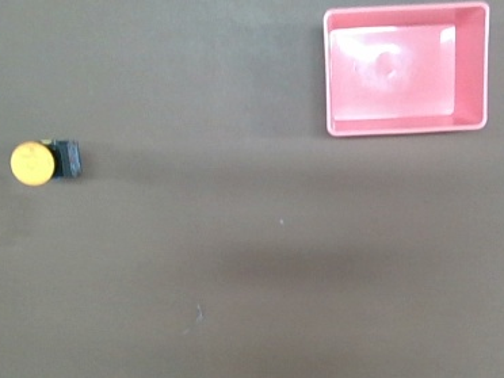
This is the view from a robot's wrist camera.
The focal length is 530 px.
The 3D distance between the pink plastic tray at (405,64) and the yellow button at (31,161) comes to 14.6 inches.
The depth at the yellow button at (31,161) is 18.8 inches.
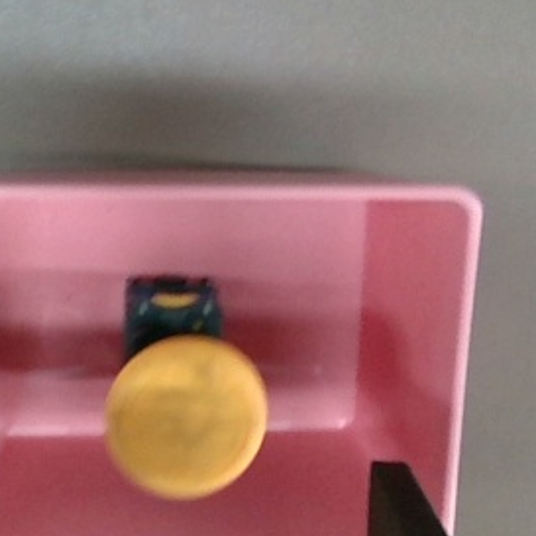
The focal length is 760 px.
The 3D distance between the yellow button at (187,405) and the pink plastic tray at (344,277) comes to 3.9 inches.
The depth at the pink plastic tray at (344,277) is 10.3 inches.
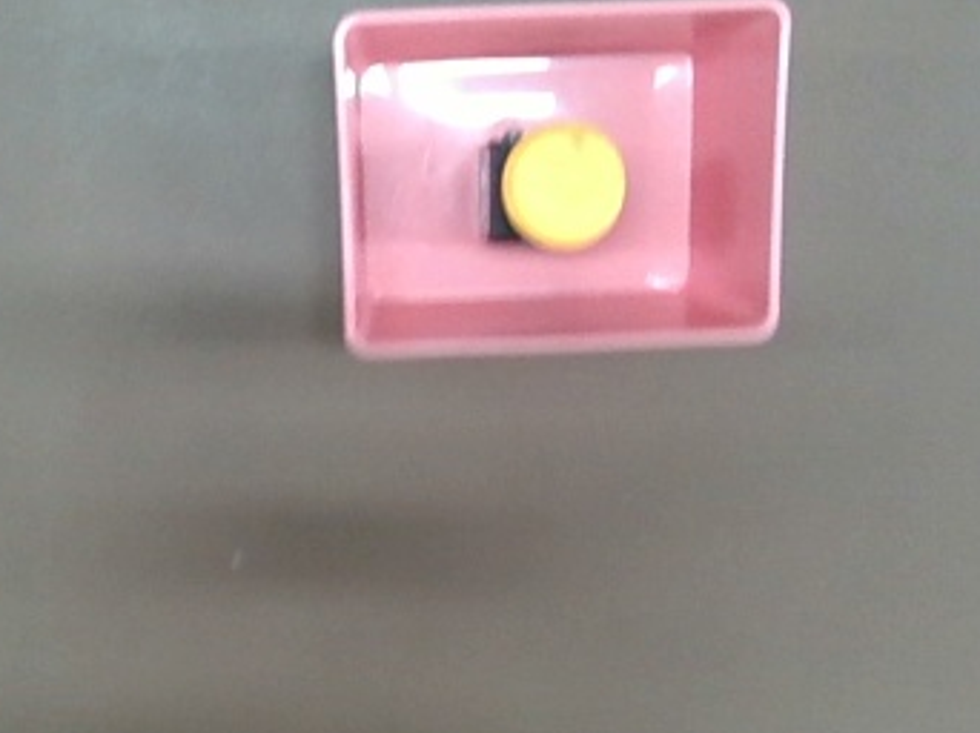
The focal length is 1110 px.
The 3D distance between the pink plastic tray at (683,78) and the yellow button at (563,173) comes to 4.1 inches.
The depth at the yellow button at (563,173) is 13.7 inches.
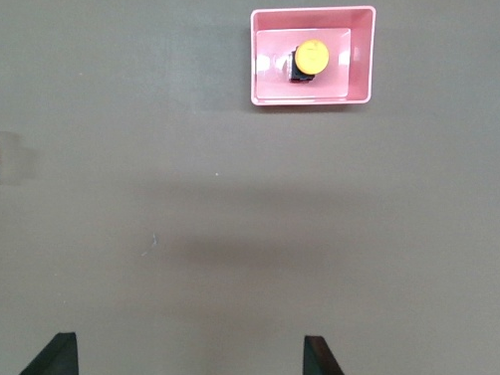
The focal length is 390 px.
The 3D distance between the yellow button at (311,55) and the pink plastic tray at (344,27) comes to 4.0 inches.
The depth at the yellow button at (311,55) is 17.5 inches.
